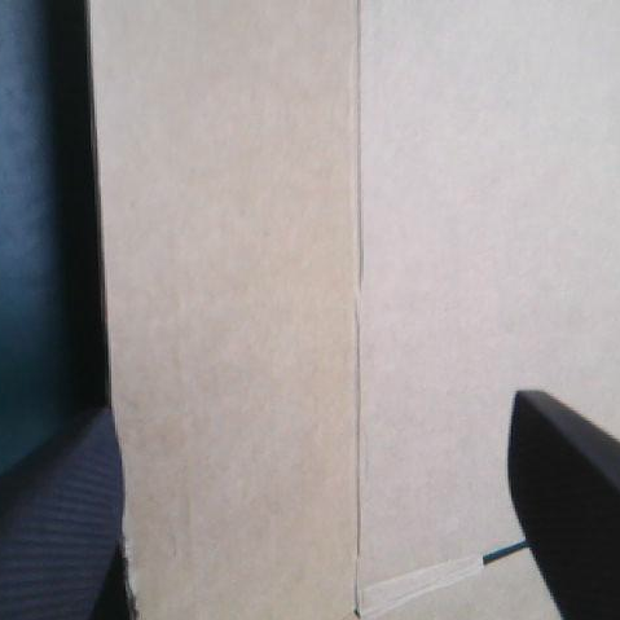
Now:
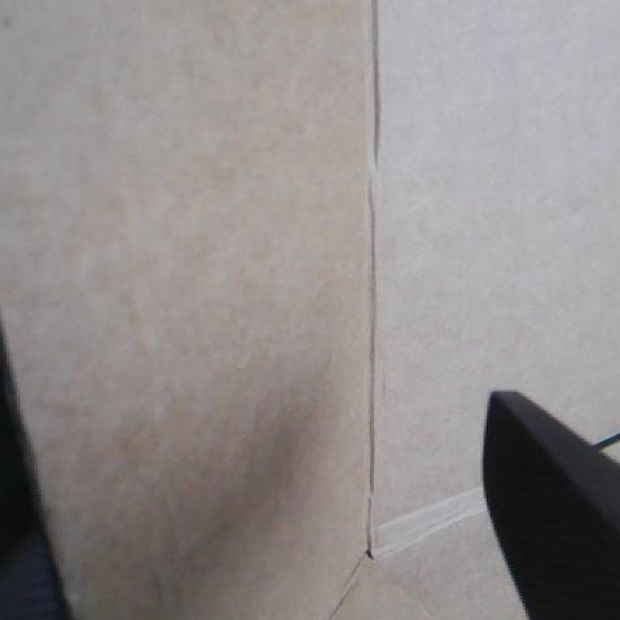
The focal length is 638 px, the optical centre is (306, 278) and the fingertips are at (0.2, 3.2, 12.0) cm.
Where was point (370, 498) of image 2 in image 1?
[357, 562]
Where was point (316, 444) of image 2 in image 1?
[303, 490]
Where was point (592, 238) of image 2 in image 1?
[524, 353]
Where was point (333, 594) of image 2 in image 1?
out of view
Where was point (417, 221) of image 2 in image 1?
[389, 333]
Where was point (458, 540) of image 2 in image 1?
[432, 610]
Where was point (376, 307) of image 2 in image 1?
[360, 397]
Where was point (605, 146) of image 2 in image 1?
[529, 284]
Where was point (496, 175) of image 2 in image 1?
[446, 302]
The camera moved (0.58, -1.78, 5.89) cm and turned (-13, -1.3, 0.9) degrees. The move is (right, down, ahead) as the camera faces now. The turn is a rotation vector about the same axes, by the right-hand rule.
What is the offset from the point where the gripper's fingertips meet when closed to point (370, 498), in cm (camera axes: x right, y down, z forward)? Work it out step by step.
Same point in image 1: (357, 562)
Lens distortion: small
Without the rotation = (357, 562) rotated by (13, 1.3, -0.9) degrees = (371, 401)
Parallax in y = 401 − 498 = -97 px
Pixels from centre = 401 − 278 = 123 px
Depth = (focal length × move down − pixels from centre × move ahead) ÷ parallax = (638 × (-1.78) − 123 × 5.89) ÷ (-97) = (-1135.64 − 724.47) ÷ (-97) = -1860.11 ÷ (-97) = 19.2 cm
Right of the camera = (x − centre x) × depth ÷ focal length = (370 − 306) × 19.2 ÷ 638 = 1.9 cm
Down from the camera = (y − centre y) × depth ÷ focal length = (498 − 278) × 19.2 ÷ 638 = 6.6 cm
Offset = (right, down, depth) − fingertips = (1.9, 6.6, 19.2) − (0.2, 3.2, 12.0) = (1.7, 3.4, 7.2) cm
Between the fingers? no
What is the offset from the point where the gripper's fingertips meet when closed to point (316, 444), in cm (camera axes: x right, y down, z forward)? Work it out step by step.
Same point in image 1: (303, 490)
Lens distortion: small
Without the rotation = (303, 490) rotated by (13, 1.3, -0.9) degrees = (319, 338)
Parallax in y = 338 − 444 = -106 px
Pixels from centre = 338 − 278 = 60 px
Depth = (focal length × move down − pixels from centre × move ahead) ÷ parallax = (638 × (-1.78) − 60 × 5.89) ÷ (-106) = (-1135.64 − 353.4) ÷ (-106) = -1489.04 ÷ (-106) = 14.0 cm
Right of the camera = (x − centre x) × depth ÷ focal length = (316 − 306) × 14.0 ÷ 638 = 0.2 cm
Down from the camera = (y − centre y) × depth ÷ focal length = (444 − 278) × 14.0 ÷ 638 = 3.6 cm
Offset = (right, down, depth) − fingertips = (0.2, 3.6, 14.0) − (0.2, 3.2, 12.0) = (0.0, 0.4, 2.0) cm
Between the fingers? no
